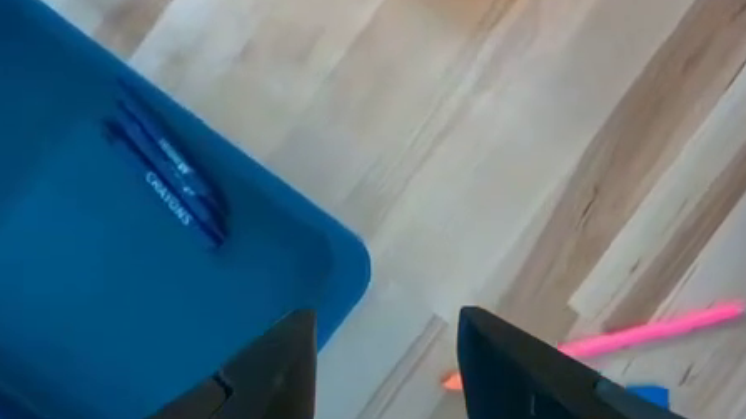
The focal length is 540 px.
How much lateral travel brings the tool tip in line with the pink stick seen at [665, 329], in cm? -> Right 16.8 cm.
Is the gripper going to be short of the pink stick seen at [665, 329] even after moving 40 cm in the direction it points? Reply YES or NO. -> NO.
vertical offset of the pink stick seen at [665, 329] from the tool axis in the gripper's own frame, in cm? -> Down 9.5 cm.
